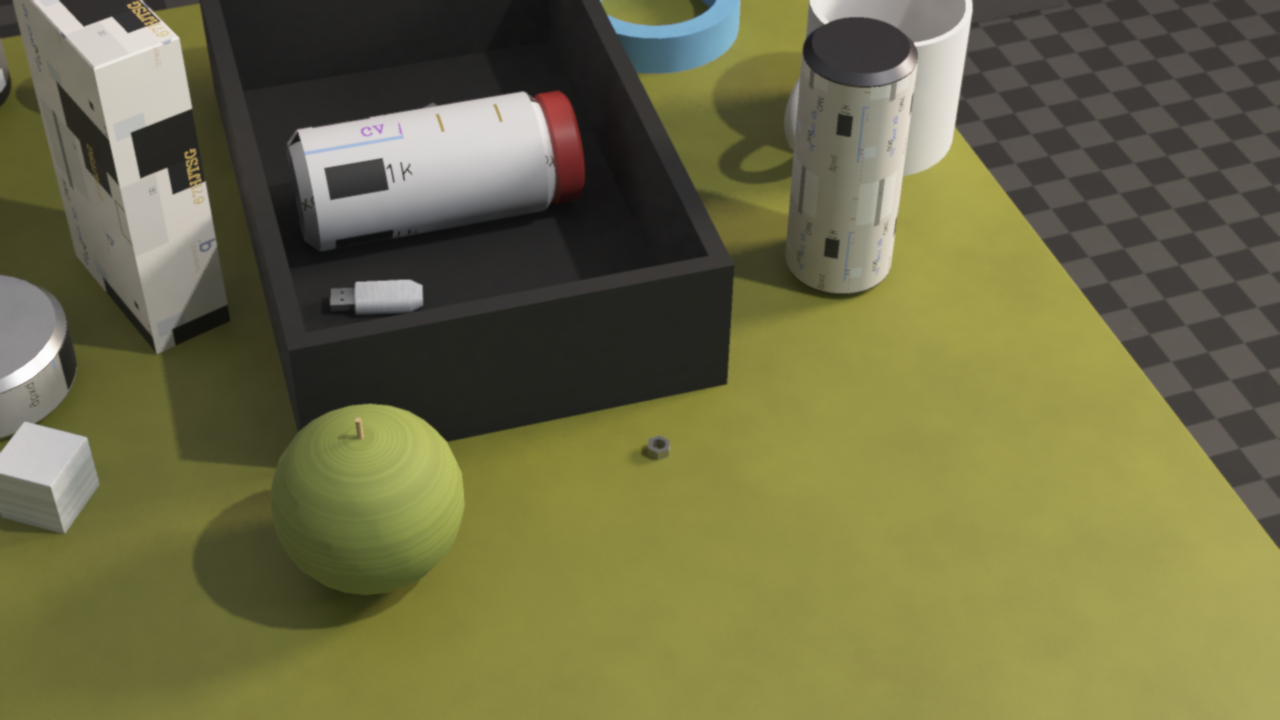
> What distance separates the block at (46, 477) from the camera?
A) 15 cm B) 84 cm C) 26 cm D) 47 cm
B) 84 cm
> What's the range from the camera to the plug at (378, 297)?
A) 95 cm B) 189 cm C) 134 cm
A) 95 cm
> what is distance of the nut at (658, 443) to the camera
A) 175 cm B) 89 cm
B) 89 cm
> Work out whether the box at (127, 161) or point (661, 93) is the more distant one.
A) the box at (127, 161) B) point (661, 93)
B) point (661, 93)
> Give the depth of point (404, 250) relative to the camera.
A) 57 cm B) 99 cm
B) 99 cm
